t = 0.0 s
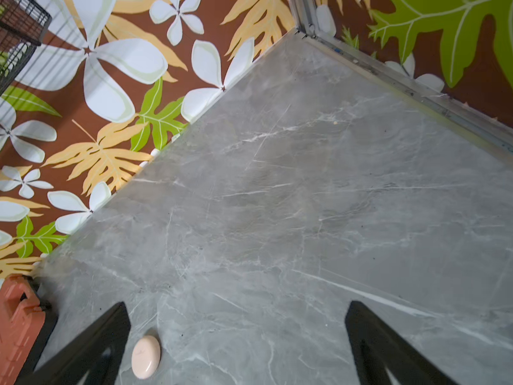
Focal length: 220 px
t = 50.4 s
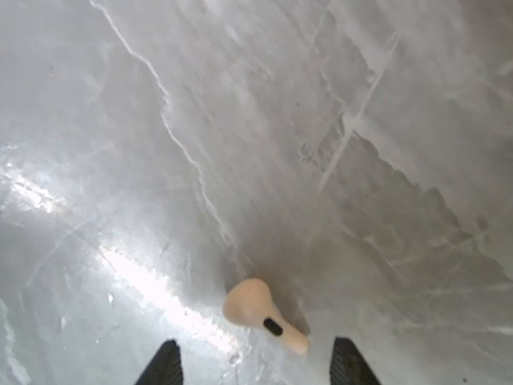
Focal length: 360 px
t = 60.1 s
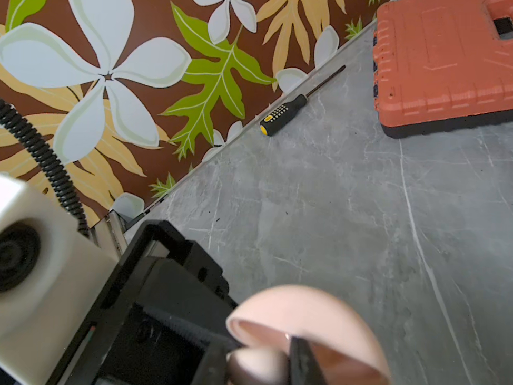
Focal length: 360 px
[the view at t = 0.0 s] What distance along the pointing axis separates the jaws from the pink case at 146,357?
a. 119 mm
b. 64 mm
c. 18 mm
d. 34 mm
a
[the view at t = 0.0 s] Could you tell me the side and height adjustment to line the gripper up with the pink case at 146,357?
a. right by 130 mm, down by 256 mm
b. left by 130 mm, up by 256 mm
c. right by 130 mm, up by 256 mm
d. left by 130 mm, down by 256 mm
d
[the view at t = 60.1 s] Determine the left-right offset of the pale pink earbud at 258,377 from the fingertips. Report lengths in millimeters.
right by 2 mm
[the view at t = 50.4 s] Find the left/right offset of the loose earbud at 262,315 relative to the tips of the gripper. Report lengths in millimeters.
right by 3 mm
